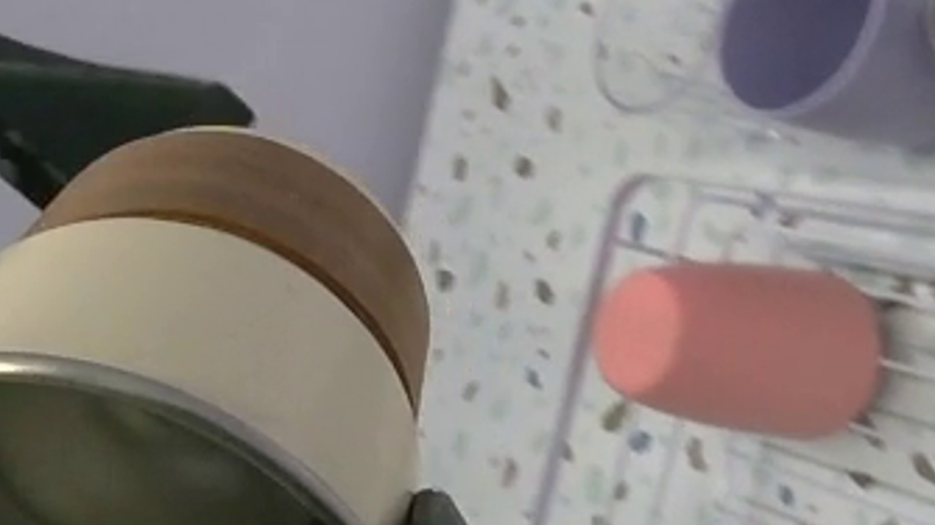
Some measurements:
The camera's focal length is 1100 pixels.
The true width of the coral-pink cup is 6.7 cm.
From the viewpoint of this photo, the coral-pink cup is 43.1 cm away.
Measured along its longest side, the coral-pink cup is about 12.6 cm.
